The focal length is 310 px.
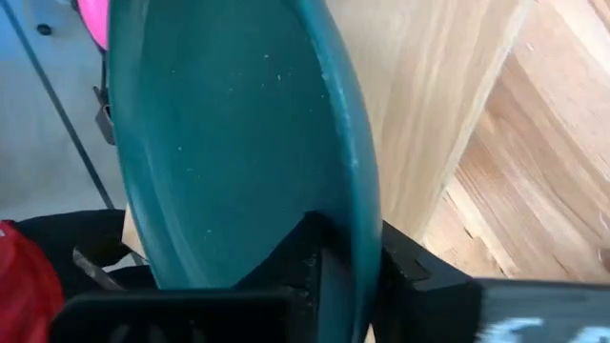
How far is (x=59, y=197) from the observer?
2135 millimetres

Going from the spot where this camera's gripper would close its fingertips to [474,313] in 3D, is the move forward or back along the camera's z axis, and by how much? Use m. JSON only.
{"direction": "back", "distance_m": 0.069}

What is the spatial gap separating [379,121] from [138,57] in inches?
5.48

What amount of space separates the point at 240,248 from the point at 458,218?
0.665 feet

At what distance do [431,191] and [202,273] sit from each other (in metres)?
0.128

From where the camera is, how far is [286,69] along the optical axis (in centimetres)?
10.6

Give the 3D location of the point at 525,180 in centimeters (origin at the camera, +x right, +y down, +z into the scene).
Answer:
(17.0, 0.7, 24.4)

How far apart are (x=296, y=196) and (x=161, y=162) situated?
0.376 feet

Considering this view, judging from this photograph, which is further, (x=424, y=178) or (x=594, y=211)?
(x=594, y=211)

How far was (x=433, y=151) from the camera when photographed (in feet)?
0.439

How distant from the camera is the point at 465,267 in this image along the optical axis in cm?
27.2

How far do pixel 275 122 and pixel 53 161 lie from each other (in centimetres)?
264.9

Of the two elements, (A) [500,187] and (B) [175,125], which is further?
(A) [500,187]

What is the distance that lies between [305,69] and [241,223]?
82 mm

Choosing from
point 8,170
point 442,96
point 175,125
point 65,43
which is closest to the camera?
point 442,96

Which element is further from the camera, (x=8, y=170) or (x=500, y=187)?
(x=8, y=170)

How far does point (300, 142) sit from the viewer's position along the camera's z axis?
0.107 metres

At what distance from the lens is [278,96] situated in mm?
113

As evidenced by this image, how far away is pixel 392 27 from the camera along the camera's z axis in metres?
0.135

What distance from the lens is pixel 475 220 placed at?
0.264m

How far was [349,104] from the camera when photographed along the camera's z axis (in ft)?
0.233

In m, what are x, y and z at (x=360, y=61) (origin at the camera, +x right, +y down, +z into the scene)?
(0.023, -0.051, 0.143)

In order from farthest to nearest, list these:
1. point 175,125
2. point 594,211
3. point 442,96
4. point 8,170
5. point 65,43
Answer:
point 8,170
point 65,43
point 594,211
point 175,125
point 442,96

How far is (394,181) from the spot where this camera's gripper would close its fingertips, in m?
0.045

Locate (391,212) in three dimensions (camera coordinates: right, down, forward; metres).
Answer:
(0.037, 0.019, 0.145)

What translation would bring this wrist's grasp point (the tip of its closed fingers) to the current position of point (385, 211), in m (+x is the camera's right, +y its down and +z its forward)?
(0.024, 0.000, 0.037)

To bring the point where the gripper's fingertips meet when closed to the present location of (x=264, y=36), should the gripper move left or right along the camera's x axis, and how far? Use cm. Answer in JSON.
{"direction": "left", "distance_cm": 2.8}
